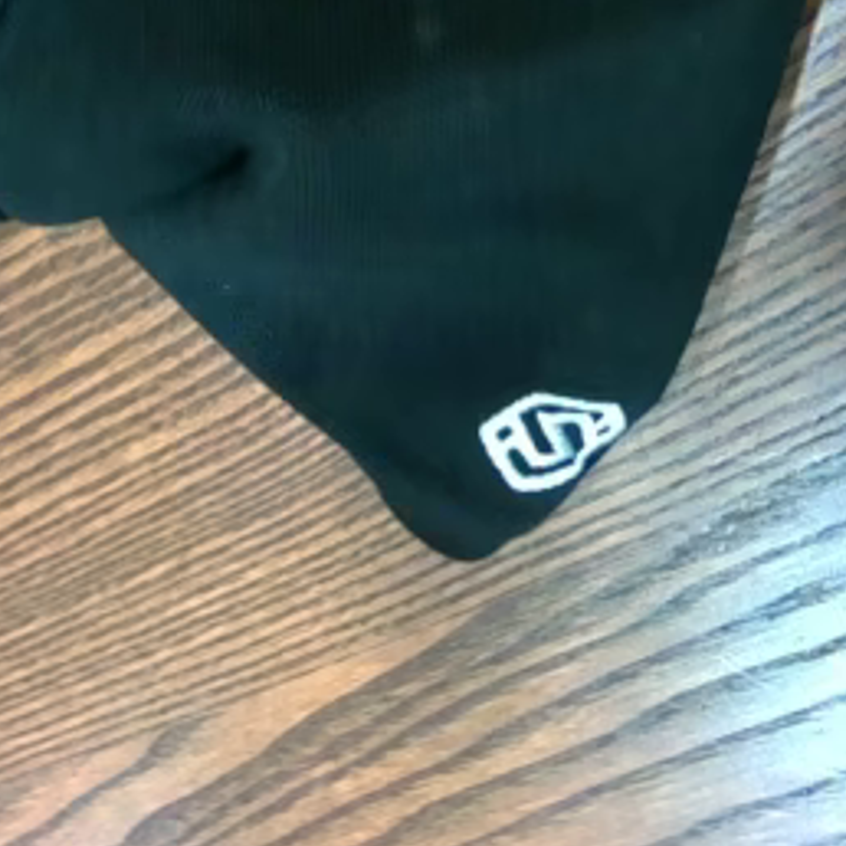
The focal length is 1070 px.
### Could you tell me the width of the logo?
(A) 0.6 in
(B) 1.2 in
A

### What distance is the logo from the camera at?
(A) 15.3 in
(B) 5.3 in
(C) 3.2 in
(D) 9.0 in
B

